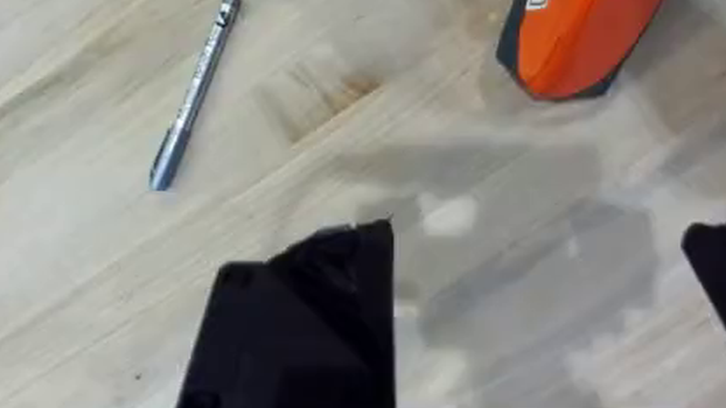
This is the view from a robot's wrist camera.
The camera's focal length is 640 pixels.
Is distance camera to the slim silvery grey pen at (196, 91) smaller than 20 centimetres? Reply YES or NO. NO
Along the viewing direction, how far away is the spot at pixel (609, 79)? 40.1 centimetres
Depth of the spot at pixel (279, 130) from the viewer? 43.9 centimetres
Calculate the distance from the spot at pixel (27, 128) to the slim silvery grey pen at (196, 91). 12.5 centimetres
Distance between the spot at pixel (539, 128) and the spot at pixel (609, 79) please 5.4 centimetres
